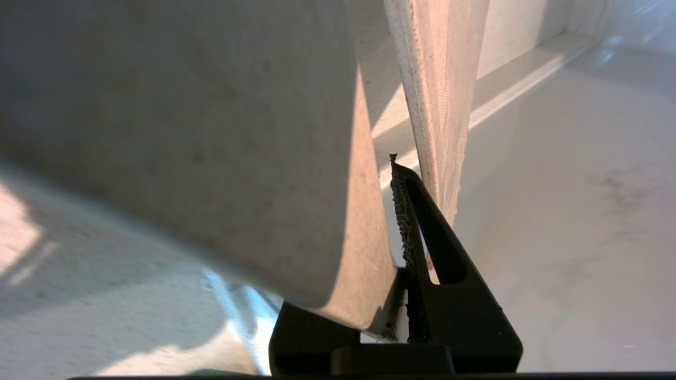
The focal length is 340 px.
point (637,75) depth: 263 mm.
estimated depth of point (627,17): 332 mm.
further back: point (561,185) or point (603,269): Point (561,185).
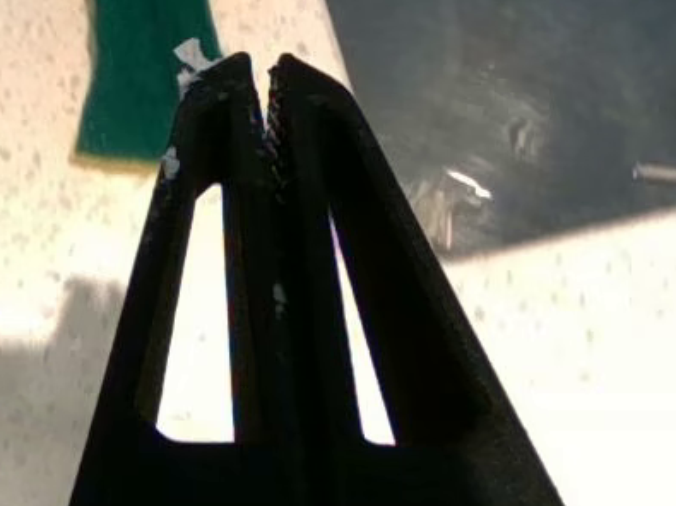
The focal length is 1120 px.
point (574,178) depth: 583 mm.
estimated depth of point (98,214): 332 mm.
further back: point (675,28) or point (110,281): Point (675,28).
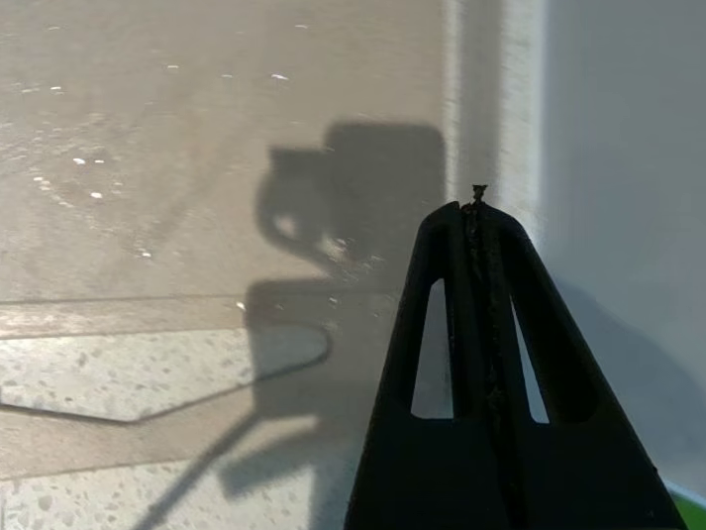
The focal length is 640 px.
point (271,359) depth: 273 mm.
estimated depth of point (7,477): 251 mm.
